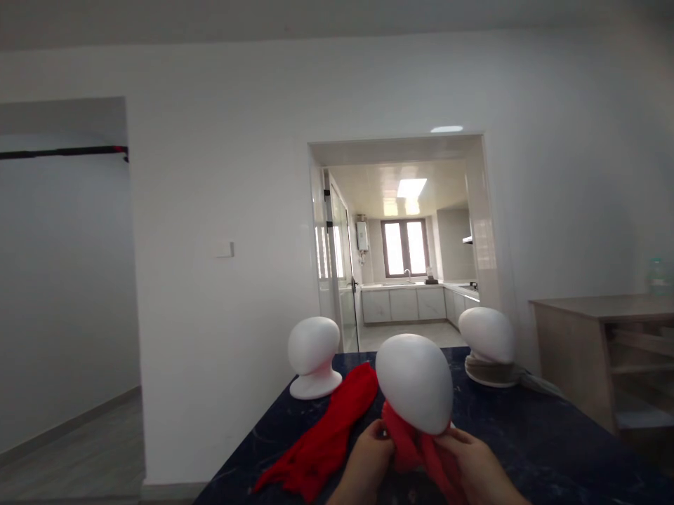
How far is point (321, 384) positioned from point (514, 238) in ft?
3.546

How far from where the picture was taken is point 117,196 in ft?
4.525

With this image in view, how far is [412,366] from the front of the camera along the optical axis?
42.2 centimetres

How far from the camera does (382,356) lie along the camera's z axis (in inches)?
18.88

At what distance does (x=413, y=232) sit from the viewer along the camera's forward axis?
4.301 metres

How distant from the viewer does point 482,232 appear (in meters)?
1.009

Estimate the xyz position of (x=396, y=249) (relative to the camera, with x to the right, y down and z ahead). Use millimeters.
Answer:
(1246, -80, 4490)

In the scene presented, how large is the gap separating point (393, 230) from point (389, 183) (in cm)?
158.2

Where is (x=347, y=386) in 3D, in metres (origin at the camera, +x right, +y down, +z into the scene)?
(0.034, 0.564, 0.691)

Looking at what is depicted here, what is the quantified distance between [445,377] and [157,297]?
133.9cm

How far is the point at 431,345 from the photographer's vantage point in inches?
17.91

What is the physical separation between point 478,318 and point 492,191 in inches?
29.89

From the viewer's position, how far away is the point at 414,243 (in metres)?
4.374

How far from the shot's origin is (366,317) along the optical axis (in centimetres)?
397.6

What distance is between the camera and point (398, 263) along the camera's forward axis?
4556mm

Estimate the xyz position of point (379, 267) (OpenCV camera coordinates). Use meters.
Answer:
(0.859, 0.397, 4.388)
